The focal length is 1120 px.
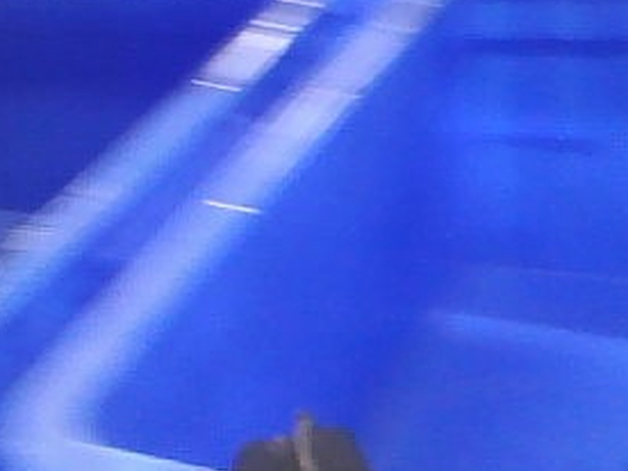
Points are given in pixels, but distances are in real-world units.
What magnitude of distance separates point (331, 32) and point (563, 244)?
15.3 centimetres

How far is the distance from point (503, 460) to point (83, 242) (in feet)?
0.670

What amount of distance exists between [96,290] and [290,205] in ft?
0.241

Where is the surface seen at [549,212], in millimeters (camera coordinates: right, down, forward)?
(113, -11, 544)

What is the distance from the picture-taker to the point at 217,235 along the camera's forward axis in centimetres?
35.5

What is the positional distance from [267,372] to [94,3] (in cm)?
27.8

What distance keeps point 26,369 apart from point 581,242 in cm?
29.1

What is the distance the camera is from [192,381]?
343 millimetres

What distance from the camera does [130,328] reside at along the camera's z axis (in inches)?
12.54

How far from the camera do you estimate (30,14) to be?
60.6 centimetres

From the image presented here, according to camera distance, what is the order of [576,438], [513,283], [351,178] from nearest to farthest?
[351,178] < [576,438] < [513,283]

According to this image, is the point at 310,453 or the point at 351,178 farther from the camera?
the point at 351,178

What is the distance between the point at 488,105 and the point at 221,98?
143mm

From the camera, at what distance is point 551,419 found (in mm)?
485

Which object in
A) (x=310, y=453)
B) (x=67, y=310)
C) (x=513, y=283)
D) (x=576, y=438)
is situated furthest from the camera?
(x=513, y=283)

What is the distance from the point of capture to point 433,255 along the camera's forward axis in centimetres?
52.2

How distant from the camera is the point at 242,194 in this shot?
1.225 feet

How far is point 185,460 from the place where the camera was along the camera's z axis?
0.344 metres

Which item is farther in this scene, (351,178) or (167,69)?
(167,69)

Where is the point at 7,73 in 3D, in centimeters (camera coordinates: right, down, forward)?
(-17.6, -9.3, 63.8)

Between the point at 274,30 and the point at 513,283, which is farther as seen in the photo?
the point at 513,283

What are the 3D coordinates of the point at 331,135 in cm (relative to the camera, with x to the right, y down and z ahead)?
(0.6, -3.7, 41.4)

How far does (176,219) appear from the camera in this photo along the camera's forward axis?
42.0 centimetres
